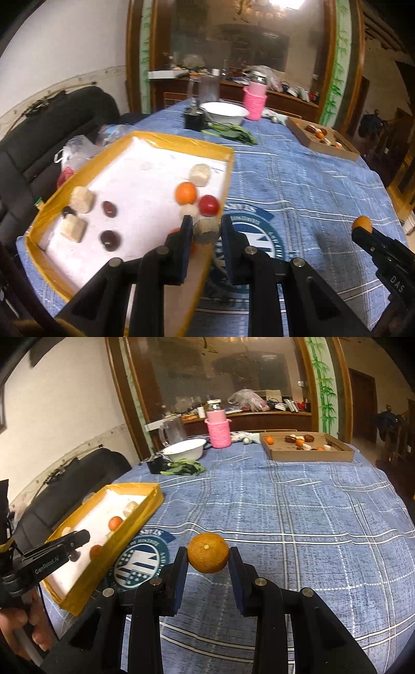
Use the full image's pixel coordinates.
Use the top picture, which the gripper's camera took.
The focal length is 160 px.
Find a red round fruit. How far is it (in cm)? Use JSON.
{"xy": [208, 205], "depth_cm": 20.5}
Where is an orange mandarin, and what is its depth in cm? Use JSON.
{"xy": [185, 192], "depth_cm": 21.6}
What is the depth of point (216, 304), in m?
0.130
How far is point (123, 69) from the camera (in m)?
1.129
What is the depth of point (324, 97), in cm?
71.8
